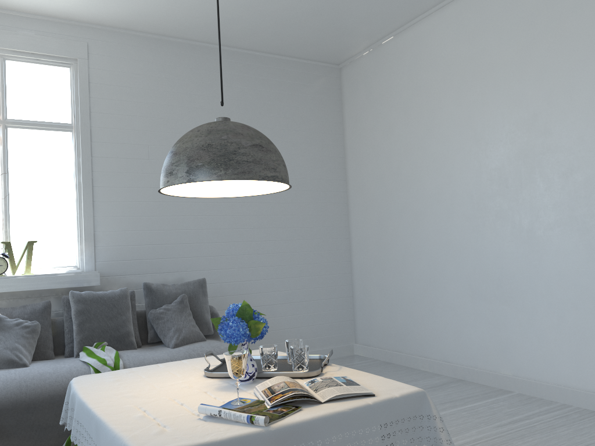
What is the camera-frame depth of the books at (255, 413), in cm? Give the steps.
Edge pixels: (198, 411), (300, 407)
True span across the view ~ 37.0 cm
Apparent span = sqrt((300 - 198)**2 + (411 - 407)**2) = 102 px
Focal length ~ 520 px
Distance from the camera = focal length * true span / apparent span = 520 * 37.0 / 102 = 188.6 cm
